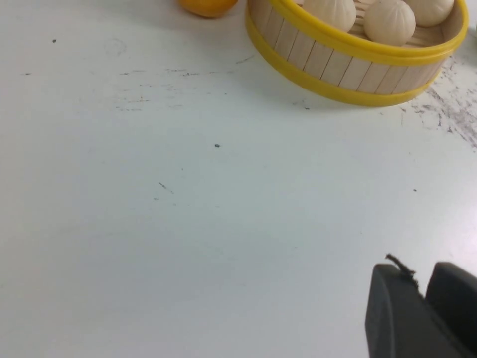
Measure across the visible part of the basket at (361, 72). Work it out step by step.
True size ≈ 18.1 cm
Opposite edges: (260, 53), (451, 53)
Apparent size = 451 - 260 = 191 px
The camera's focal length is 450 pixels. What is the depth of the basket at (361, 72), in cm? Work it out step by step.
Distance = focal length * true size / apparent size = 450 * 18.1 / 191 = 42.6 cm
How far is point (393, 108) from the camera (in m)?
0.448
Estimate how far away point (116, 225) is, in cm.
31.4
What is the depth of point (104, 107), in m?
0.372
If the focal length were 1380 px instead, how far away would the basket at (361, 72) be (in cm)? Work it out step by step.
Distance = focal length * true size / apparent size = 1380 * 18.1 / 191 = 130.8 cm
